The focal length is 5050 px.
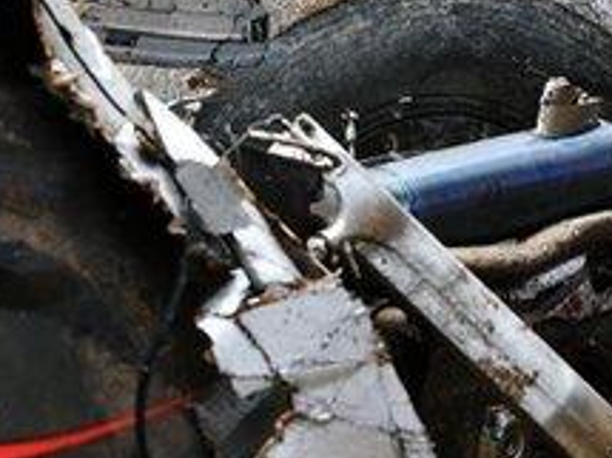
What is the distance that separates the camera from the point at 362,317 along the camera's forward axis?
505 centimetres

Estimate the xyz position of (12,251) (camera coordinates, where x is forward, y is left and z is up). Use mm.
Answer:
(4719, 274, -21)

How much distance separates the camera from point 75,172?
4.99 metres

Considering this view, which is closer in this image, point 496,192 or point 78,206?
point 78,206

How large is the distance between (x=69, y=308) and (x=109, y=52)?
113 cm

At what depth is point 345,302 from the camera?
504cm

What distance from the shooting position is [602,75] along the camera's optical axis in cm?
683

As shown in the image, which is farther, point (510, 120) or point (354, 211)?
point (510, 120)

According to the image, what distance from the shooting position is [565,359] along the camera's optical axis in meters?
6.15

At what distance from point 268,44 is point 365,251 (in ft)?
3.01

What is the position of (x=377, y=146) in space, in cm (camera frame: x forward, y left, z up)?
(653, -9, 11)

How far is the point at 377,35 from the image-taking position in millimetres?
6531

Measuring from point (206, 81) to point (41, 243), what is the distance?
1520mm

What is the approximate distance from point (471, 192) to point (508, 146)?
0.63ft

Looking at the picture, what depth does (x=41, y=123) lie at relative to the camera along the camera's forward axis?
5.04 metres

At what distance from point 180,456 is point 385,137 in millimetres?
1764

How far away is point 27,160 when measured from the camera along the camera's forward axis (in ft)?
16.2

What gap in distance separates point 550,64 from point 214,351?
6.35ft

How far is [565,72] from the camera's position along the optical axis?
676 cm

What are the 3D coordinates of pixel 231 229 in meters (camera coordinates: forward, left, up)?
(5.03, 0.07, 0.00)
